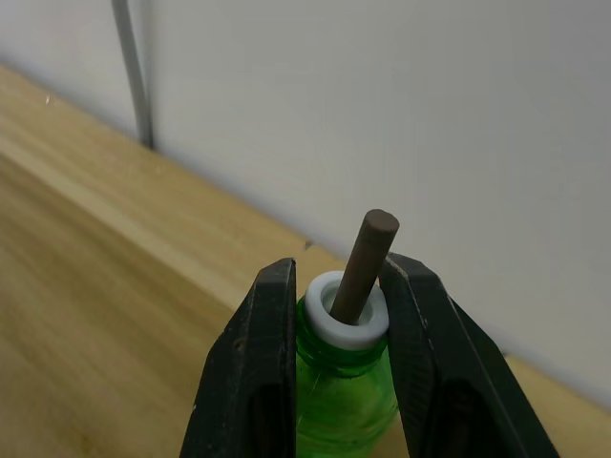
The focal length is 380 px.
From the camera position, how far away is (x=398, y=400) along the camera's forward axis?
7.9 centimetres

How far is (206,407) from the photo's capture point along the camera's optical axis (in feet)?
0.199

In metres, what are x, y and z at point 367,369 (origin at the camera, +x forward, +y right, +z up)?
(0.088, 0.015, -0.033)

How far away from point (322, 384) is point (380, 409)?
1.8 centimetres

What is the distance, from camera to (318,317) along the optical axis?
8.4 cm

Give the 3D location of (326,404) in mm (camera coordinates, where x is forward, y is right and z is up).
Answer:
(91, 5, -43)

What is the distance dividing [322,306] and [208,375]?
0.031 m

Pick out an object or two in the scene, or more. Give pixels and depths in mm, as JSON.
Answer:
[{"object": "green liquid bottle", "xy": [346, 400], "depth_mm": 91}]

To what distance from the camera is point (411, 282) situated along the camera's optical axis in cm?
7.7

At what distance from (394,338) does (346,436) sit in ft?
0.105

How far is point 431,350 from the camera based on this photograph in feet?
0.210

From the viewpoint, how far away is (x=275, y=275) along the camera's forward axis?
8.3 centimetres

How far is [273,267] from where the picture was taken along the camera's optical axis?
3.46 inches

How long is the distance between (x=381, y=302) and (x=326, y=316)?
1.4 centimetres

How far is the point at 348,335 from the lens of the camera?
82 millimetres
